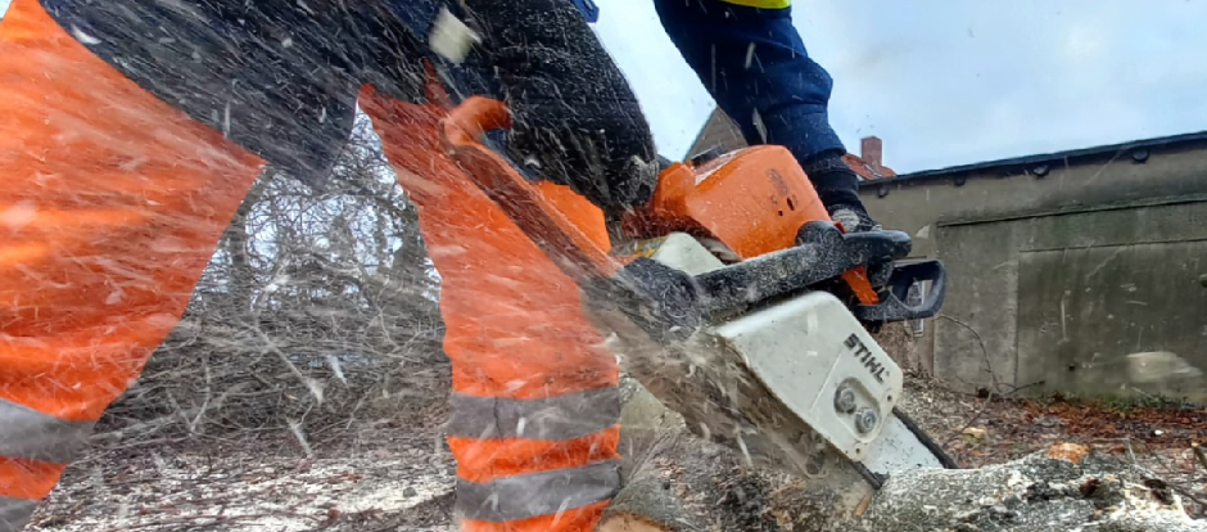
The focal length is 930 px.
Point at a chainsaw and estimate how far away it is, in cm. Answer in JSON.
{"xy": [738, 305], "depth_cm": 70.2}
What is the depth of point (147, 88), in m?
0.580
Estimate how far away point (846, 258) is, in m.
0.804
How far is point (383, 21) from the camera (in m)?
0.731
